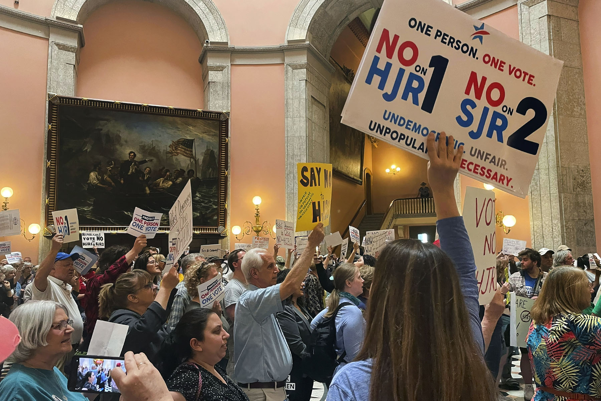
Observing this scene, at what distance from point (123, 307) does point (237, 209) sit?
1150 centimetres

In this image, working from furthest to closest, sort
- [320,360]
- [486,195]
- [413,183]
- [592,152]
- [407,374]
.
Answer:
[413,183]
[592,152]
[320,360]
[486,195]
[407,374]

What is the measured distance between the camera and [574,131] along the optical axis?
11.0 metres

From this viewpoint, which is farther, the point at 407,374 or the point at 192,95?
the point at 192,95

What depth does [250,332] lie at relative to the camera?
331cm

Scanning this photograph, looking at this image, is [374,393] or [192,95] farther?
[192,95]

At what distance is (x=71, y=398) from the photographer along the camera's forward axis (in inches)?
101

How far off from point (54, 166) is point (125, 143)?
193cm

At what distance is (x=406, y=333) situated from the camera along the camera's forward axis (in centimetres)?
118

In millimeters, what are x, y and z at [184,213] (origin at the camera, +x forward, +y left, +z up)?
(4746, 1103, -126)

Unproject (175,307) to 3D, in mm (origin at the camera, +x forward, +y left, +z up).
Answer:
(4219, 1063, -904)

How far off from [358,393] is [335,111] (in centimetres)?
1888

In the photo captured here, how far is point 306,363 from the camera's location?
4008 mm

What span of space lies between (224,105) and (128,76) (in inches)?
120

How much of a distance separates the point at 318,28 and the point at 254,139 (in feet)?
13.8

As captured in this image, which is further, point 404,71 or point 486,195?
point 486,195

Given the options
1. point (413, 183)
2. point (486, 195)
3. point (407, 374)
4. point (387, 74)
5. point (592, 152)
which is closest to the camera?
point (407, 374)

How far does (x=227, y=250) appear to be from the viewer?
46.5 feet

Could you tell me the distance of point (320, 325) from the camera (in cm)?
382

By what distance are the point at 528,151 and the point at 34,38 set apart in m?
14.4

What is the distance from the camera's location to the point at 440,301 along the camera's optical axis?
1.25 metres

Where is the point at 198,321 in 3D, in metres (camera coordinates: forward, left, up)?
(2.68, 0.55, -0.65)

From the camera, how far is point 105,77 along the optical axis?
590 inches
